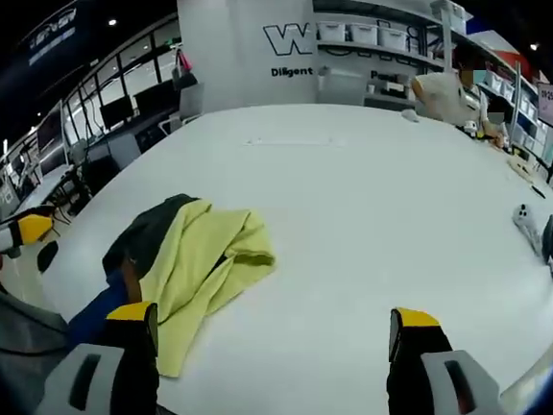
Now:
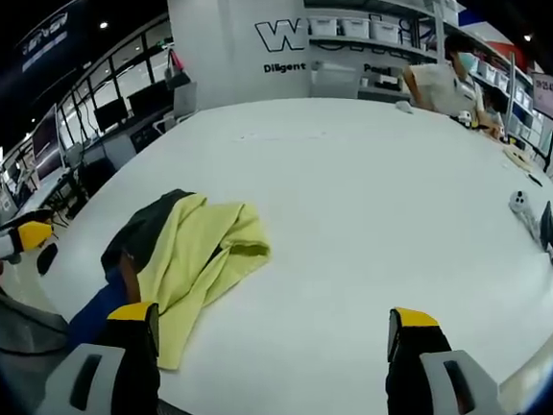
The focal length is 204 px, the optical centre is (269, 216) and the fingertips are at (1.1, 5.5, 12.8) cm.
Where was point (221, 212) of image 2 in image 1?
[226, 220]
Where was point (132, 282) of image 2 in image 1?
[134, 287]
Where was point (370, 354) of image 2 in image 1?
[370, 361]
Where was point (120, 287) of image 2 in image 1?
[121, 291]
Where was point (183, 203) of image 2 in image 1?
[188, 208]
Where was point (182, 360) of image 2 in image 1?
[184, 368]
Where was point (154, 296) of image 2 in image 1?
[156, 303]
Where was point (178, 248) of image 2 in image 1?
[181, 254]
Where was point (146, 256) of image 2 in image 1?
[149, 261]
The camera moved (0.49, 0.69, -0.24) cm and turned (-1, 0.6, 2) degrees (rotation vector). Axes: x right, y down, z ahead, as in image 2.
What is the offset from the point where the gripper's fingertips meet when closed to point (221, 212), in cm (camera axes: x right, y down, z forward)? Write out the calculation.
Same point in image 1: (226, 220)
Lens distortion: small
Without the rotation = (226, 220) rotated by (1, -0.6, -2) degrees = (224, 218)
Parallax in y = 218 - 212 = 6 px, too small to triangulate
Depth by eye ~ 26.2 cm
Right of the camera = (x - centre x) * depth / focal length = (221 - 269) * 26.2 / 204 = -6.2 cm
Down from the camera = (y - centre y) * depth / focal length = (212 - 216) * 26.2 / 204 = -0.5 cm
Offset = (right, down, depth) - fingertips = (-6.2, -0.5, 26.2) - (1.1, 5.5, 12.8) = (-7.3, -6.0, 13.4) cm
Would the fingertips close on that exact spot? no
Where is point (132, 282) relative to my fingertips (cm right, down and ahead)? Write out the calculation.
Same point in image 1: (134, 287)
Lens distortion: too large to triangulate
Depth by eye ~ 18.6 cm
Right of the camera ~ -15.6 cm
Down from the camera ~ 7.6 cm
Offset = (right, down, depth) - fingertips = (-15.6, 7.6, 18.6) - (1.1, 5.5, 12.8) = (-16.7, 2.1, 5.8) cm
Would the fingertips close on that exact spot? no
